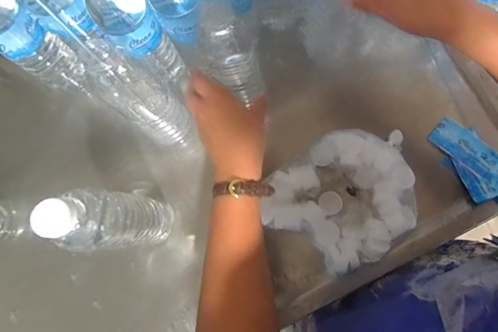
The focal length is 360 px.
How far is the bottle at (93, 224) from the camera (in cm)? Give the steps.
Edges: (28, 220), (175, 220)
Real size ≈ 15.7 cm
Size in the image = 175 − 28 = 147 px
Depth = focal length × real size / size in the image = 360 × 15.7 / 147 = 38.4 cm
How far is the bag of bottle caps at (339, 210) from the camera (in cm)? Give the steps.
Edges: (261, 201), (416, 201)
Real size ≈ 21.0 cm
Size in the image = 416 − 261 = 155 px
Depth = focal length × real size / size in the image = 360 × 21.0 / 155 = 48.8 cm
